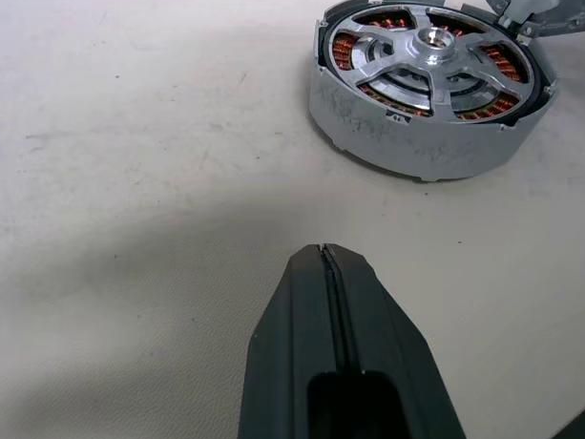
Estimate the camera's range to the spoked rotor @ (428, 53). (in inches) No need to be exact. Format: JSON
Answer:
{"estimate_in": 6}
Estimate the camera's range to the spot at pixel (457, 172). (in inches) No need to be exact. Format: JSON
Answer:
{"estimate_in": 5}
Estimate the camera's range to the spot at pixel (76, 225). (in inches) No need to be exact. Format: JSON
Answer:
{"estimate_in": 5}
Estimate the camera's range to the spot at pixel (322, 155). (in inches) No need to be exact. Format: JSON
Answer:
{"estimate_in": 6}
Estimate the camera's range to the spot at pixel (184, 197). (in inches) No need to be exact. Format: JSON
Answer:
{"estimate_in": 5}
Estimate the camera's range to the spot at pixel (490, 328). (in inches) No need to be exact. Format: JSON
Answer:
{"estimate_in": 4}
